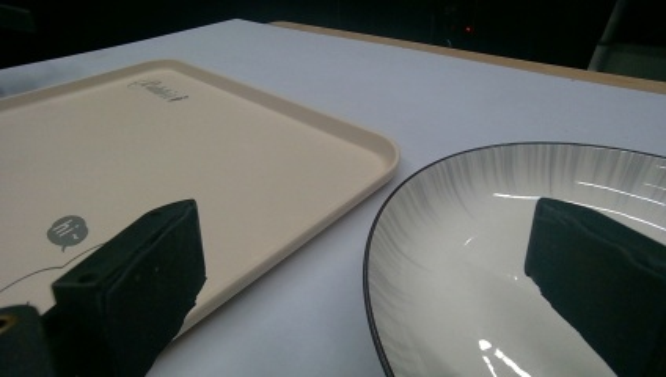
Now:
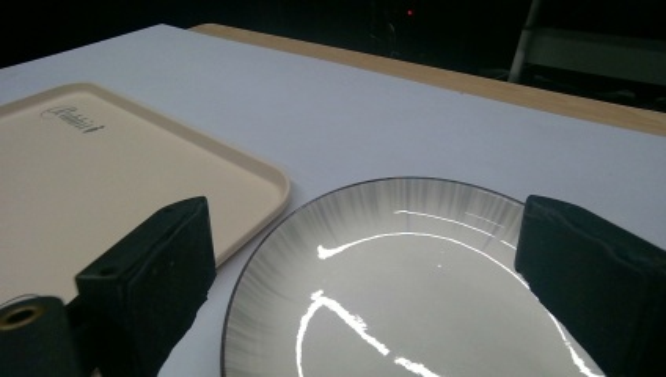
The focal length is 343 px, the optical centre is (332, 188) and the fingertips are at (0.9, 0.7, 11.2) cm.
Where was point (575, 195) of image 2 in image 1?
out of view
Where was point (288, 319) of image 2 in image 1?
[423, 289]
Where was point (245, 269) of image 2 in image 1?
[376, 222]
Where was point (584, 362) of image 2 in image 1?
out of view
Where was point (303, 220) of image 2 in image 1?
[431, 181]
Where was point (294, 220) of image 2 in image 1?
[422, 179]
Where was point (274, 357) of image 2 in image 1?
[415, 329]
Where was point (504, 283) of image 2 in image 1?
out of view
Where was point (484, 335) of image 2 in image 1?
out of view
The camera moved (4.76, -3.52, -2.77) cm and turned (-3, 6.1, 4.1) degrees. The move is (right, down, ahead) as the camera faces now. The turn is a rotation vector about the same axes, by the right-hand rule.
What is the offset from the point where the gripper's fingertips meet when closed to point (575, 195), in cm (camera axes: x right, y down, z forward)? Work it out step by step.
Match in image 1: out of view, so can't triangulate
Depth by eye ≈ 24.5 cm
Right of the camera ≈ 17.6 cm
Down from the camera ≈ 0.5 cm
Offset = (right, down, depth) − fingertips = (17.6, 0.5, 24.5) − (0.9, 0.7, 11.2) = (16.7, -0.2, 13.3) cm
Between the fingers? no
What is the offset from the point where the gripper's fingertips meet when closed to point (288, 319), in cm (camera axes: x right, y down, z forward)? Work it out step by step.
Match in image 1: (423, 289)
Lens distortion: small
Corrected for the turn = (423, 289) rotated by (3, -6.1, -4.1) degrees = (390, 262)
Parallax in x = 390 − 288 = 102 px
Pixels from centre = 390 − 332 = 58 px
Depth = (focal length × move right − pixels from centre × move ahead) ÷ parallax = (343 × 4.76 − 58 × (-2.77)) ÷ 102 = (1632.68 − (-160.66)) ÷ 102 = 1793.34 ÷ 102 = 17.6 cm
Right of the camera = (x − centre x) × depth ÷ focal length = (288 − 332) × 17.6 ÷ 343 = -2.3 cm
Down from the camera = (y − centre y) × depth ÷ focal length = (319 − 188) × 17.6 ÷ 343 = 6.7 cm
Offset = (right, down, depth) − fingertips = (-2.3, 6.7, 17.6) − (0.9, 0.7, 11.2) = (-3.2, 6.0, 6.4) cm
Between the fingers? no
